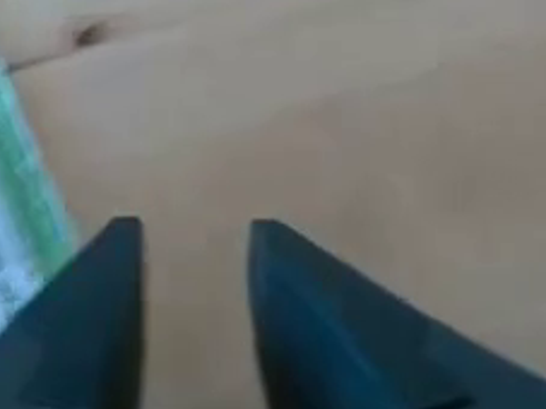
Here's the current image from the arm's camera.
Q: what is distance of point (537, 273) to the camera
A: Point (537, 273) sits about 12.9 centimetres away.
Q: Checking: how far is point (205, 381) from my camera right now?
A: 12.6 centimetres.
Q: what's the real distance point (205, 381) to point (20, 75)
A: Somewhere around 6.7 centimetres.
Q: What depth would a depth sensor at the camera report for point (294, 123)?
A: Point (294, 123) sits about 13.8 centimetres away.
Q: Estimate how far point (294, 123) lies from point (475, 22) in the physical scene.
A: It's about 3.7 centimetres.
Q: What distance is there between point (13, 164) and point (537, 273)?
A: 9.0 centimetres or so.
